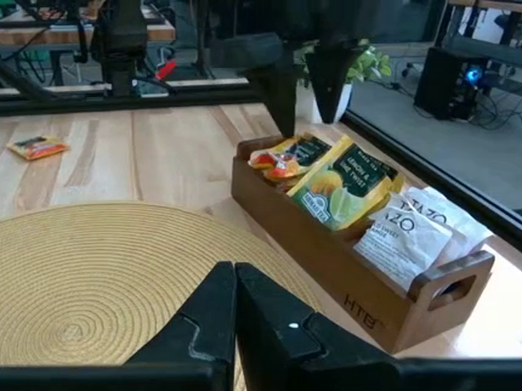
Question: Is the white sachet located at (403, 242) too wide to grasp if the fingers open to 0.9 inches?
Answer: Yes

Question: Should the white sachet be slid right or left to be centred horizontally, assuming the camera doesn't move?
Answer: left

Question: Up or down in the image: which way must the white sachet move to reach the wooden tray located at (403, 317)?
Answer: down

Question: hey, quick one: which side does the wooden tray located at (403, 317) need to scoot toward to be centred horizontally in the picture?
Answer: left

